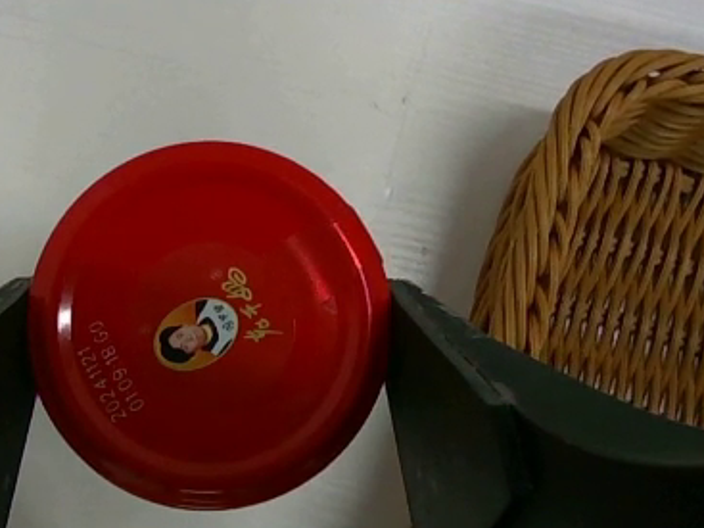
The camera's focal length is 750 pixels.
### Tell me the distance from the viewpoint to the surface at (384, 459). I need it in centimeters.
27.2

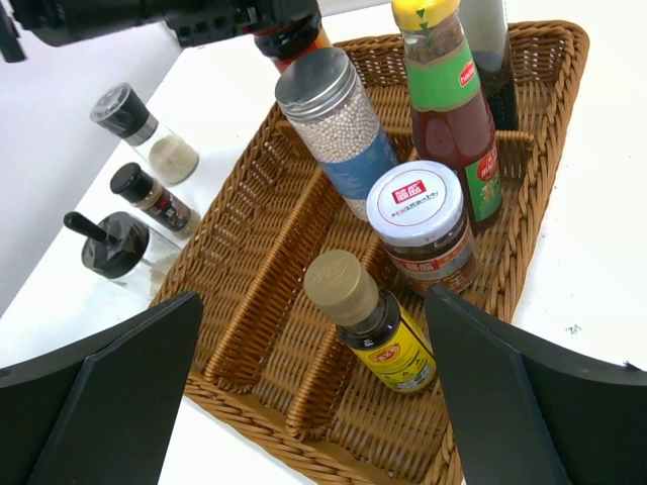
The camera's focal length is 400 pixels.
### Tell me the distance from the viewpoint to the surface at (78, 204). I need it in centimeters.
66.4

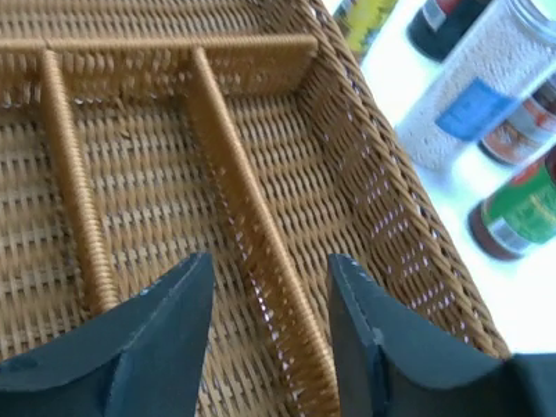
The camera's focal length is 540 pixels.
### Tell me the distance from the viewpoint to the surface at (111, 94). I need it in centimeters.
33.0

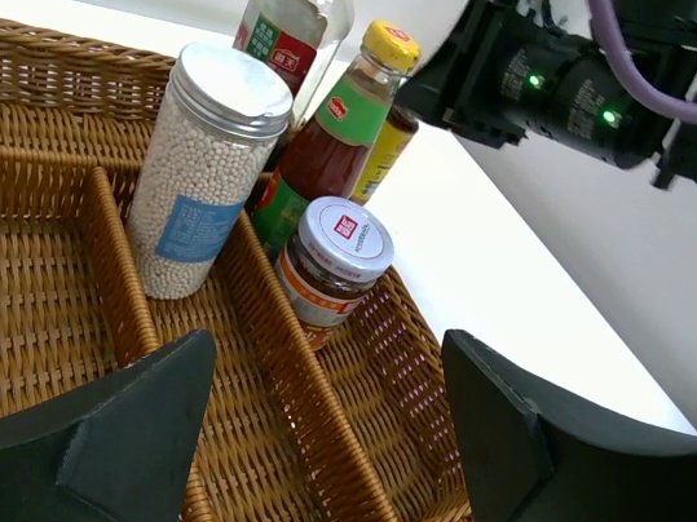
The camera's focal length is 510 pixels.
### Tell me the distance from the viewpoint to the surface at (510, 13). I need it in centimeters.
32.5

